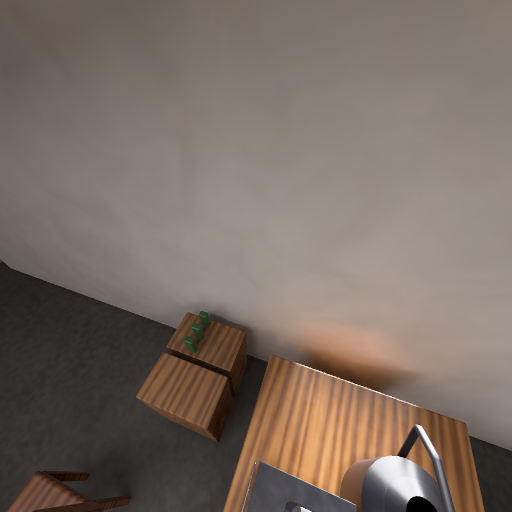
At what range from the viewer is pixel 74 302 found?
2461 mm

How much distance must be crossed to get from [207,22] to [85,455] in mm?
2461

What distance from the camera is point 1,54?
2.788 ft

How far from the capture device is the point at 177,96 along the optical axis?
74.5 centimetres

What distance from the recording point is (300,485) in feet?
2.227

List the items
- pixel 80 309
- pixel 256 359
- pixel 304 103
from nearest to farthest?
pixel 304 103, pixel 256 359, pixel 80 309

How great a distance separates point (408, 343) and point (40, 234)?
2.579 metres

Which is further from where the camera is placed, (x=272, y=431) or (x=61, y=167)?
(x=61, y=167)

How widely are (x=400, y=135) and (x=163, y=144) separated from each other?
2.541 feet

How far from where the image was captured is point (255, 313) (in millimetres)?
1551

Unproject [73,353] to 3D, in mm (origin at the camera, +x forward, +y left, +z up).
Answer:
(2110, 1618, -864)

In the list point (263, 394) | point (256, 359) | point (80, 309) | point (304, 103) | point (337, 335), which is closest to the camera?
point (304, 103)

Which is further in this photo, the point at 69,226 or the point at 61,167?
the point at 69,226

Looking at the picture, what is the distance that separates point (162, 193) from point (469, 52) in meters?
1.042

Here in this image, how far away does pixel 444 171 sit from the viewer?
645mm

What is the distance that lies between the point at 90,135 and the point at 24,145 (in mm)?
485

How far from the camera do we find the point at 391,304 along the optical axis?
42.16 inches

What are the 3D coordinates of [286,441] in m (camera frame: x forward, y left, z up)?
(1.024, -0.131, -0.798)

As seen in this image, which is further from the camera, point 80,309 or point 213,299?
point 80,309

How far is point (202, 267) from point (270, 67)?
1.007 metres

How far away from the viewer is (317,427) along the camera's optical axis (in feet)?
3.474

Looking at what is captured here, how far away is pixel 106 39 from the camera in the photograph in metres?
0.699

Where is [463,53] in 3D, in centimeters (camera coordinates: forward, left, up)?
(48.9, -42.6, 41.6)
